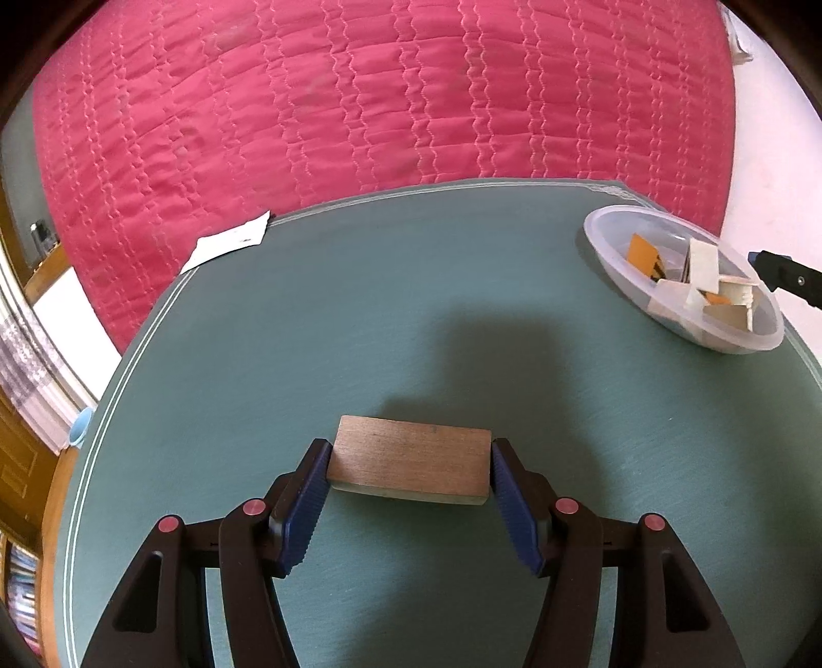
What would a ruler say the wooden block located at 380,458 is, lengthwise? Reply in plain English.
Probably 2.3in.

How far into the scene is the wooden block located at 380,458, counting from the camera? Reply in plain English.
Roughly 4.3in from the viewpoint.

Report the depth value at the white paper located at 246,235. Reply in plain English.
Maybe 15.5in.

